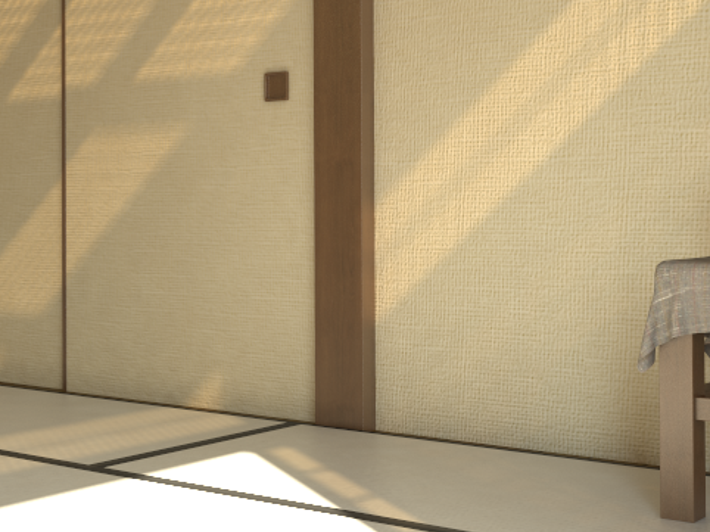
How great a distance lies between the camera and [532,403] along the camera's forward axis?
4032 mm

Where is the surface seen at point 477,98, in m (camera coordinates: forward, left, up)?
(4.09, -0.38, 0.52)

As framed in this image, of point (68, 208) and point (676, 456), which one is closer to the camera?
point (676, 456)

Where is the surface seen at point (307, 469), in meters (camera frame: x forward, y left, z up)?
(3.63, 0.13, -0.56)

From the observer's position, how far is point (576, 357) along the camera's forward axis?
3947 millimetres

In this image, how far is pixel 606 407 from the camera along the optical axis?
3902mm

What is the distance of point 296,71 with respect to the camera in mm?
4469

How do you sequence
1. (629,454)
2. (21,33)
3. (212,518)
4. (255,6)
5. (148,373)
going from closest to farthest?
(212,518)
(629,454)
(255,6)
(148,373)
(21,33)

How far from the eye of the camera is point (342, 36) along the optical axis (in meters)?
4.27

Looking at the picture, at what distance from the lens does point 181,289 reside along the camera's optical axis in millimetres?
4797

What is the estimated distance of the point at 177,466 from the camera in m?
3.64

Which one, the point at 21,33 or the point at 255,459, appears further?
the point at 21,33

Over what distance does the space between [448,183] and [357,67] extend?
19.1 inches

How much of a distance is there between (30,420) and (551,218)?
1.85 meters

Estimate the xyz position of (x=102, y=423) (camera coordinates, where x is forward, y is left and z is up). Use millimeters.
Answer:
(4328, 843, -527)

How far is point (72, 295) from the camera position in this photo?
16.8 ft

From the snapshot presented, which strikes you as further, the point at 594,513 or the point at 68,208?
the point at 68,208

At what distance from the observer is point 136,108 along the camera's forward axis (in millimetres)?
4894

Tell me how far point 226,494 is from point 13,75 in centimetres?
267

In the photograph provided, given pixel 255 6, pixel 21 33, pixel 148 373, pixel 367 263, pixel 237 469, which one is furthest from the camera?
pixel 21 33

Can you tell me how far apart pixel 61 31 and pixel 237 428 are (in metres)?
1.88

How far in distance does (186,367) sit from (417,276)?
3.45 feet

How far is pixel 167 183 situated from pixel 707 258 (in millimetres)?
2209
